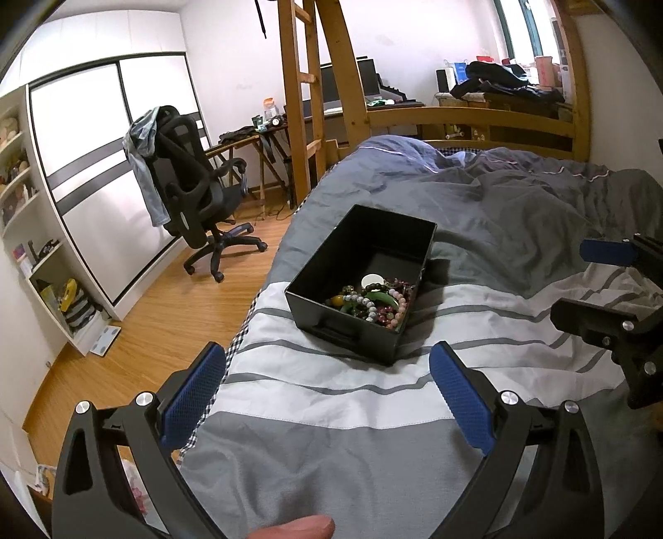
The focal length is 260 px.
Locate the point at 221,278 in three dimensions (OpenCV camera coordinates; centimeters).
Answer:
(-65.2, 1.3, 145.8)

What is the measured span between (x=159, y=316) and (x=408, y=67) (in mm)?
2597

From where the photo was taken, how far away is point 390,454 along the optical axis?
0.438 feet

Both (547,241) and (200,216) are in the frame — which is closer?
(547,241)

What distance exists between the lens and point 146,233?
167.1 cm

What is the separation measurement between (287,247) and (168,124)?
118.7cm

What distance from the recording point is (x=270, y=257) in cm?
157.2

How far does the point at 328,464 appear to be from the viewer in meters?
0.14

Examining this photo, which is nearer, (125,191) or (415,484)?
(415,484)

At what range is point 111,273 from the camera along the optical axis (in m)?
1.35

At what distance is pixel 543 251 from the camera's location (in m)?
0.29

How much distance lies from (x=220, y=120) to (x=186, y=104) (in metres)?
0.43

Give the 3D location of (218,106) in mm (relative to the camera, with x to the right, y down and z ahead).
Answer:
(-1128, -1728, 2015)

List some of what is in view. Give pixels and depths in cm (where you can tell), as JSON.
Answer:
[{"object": "wooden ladder", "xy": [303, 95]}, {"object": "black open box", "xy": [361, 282], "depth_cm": 33.5}, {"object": "jewelry", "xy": [373, 301]}]

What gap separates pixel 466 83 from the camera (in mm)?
837

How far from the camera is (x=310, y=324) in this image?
26.7 cm

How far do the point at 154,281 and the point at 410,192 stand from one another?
199.6cm

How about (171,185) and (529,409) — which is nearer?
(529,409)
